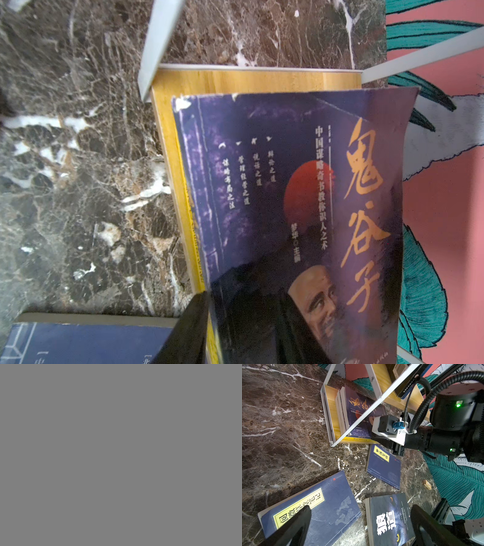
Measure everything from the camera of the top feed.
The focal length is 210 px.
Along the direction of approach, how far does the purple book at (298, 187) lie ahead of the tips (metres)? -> approximately 0.037 metres
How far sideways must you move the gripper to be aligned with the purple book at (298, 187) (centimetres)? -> right by 3.3 centimetres
